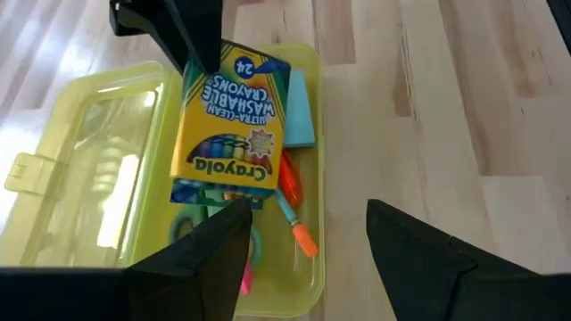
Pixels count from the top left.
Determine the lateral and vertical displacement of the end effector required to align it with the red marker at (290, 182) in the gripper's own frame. left 8 mm; down 38 mm
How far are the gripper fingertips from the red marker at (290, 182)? 122 mm
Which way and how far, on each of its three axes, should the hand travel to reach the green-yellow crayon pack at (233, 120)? left 45 mm; up 18 mm; forward 86 mm
